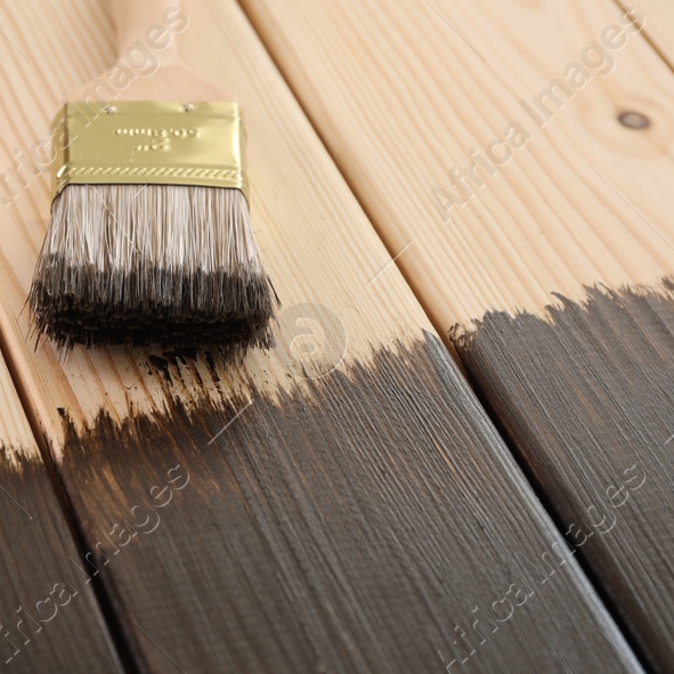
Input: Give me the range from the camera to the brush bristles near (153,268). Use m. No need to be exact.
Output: About 0.72 metres.
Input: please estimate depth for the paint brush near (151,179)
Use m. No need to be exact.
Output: About 0.75 metres.
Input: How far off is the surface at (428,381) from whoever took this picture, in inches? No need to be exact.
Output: About 29 inches.
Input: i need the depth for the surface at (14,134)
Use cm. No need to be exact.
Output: About 81 centimetres.
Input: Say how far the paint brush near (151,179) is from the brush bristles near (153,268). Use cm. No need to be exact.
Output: About 4 centimetres.
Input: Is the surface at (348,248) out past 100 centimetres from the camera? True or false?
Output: False.
